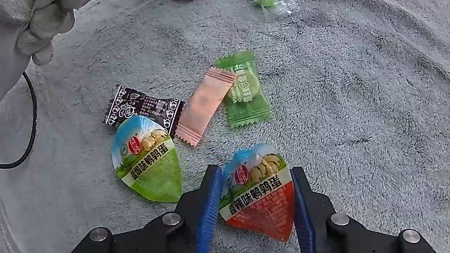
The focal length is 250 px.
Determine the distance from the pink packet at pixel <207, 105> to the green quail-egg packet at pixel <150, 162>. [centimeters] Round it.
It comes to 5 centimeters.
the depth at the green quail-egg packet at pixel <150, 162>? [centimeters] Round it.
About 12 centimeters.
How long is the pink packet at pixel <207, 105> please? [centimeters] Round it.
My estimate is 5 centimeters.
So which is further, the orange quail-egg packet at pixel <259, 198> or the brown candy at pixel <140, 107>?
The brown candy is further away.
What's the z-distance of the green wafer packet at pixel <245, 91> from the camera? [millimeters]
Approximately 142 millimeters.
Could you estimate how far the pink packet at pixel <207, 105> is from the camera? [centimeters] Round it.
The pink packet at pixel <207, 105> sits about 14 centimeters away.
